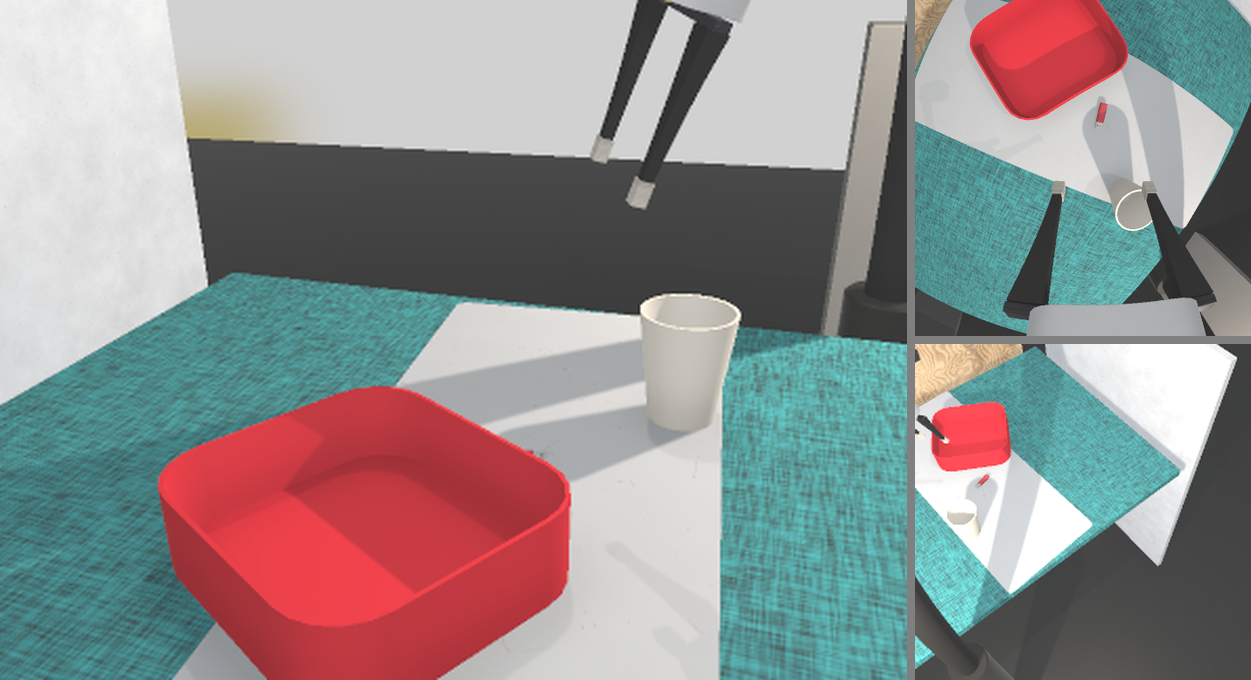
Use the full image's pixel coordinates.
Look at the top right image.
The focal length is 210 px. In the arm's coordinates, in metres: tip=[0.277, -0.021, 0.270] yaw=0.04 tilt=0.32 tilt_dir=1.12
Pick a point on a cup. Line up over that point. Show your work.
Cup: pixel (1130, 206)
Where the gripper would land: (1077, 144)
Offset right in the picture ≈ 0.100 m
Offset up in the picture ≈ -0.120 m
Picture right, in the arm's axes = (cos(yaw), sin(yaw)) = (cos(0.04), sin(0.04)) = (0.999, 0.040)
Picture up, in the arm's axes = (-sin(yaw), cos(yaw)) = (-0.040, 0.999)
Move = offset right * picture right + offset up * picture up = 0.100 * (0.999, 0.040) + (-0.120) * (-0.040, 0.999) = (0.105, -0.116) m
Goal = tip + move = (0.277, -0.021) + (0.105, -0.116) = (0.382, -0.137) m
Distance to move = sqrt(0.105^2 + (-0.116)^2) = 0.156 m
Lined up to begin with (within 0.02 m)? 0.156 >= 0.02, so no
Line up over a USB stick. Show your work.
USB stick: pixel (1100, 116)
Where the gripper would land: (1077, 144)
Offset right in the picture ≈ 0.041 m
Offset up in the picture ≈ 0.052 m
Picture right, in the arm's axes = (cos(yaw), sin(yaw)) = (cos(0.04), sin(0.04)) = (0.999, 0.040)
Picture up, in the arm's axes = (-sin(yaw), cos(yaw)) = (-0.040, 0.999)
Move = offset right * picture right + offset up * picture up = 0.041 * (0.999, 0.040) + 0.052 * (-0.040, 0.999) = (0.039, 0.054) m
Goal = tip + move = (0.277, -0.021) + (0.039, 0.054) = (0.316, 0.033) m
Distance to move = sqrt(0.039^2 + 0.054^2) = 0.067 m
Lined up to begin with (within 0.02 m)? 0.067 >= 0.02, so no
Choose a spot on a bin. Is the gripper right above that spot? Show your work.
Bin: pixel (1046, 52)
Where the gripper would land: (1077, 144)
Offset right in the picture ≈ -0.056 m
Offset up in the picture ≈ 0.168 m
Picture right, in the arm's axes = (cos(yaw), sin(yaw)) = (cos(0.04), sin(0.04)) = (0.999, 0.040)
Picture up, in the arm's axes = (-sin(yaw), cos(yaw)) = (-0.040, 0.999)
Move = offset right * picture right + offset up * picture up = -0.056 * (0.999, 0.040) + 0.168 * (-0.040, 0.999) = (-0.063, 0.166) m
Goal = tip + move = (0.277, -0.021) + (-0.063, 0.166) = (0.214, 0.145) m
Distance to move = sqrt((-0.063)^2 + 0.166^2) = 0.178 m
Lined up (within 0.02 m)? 0.178 >= 0.02, so no
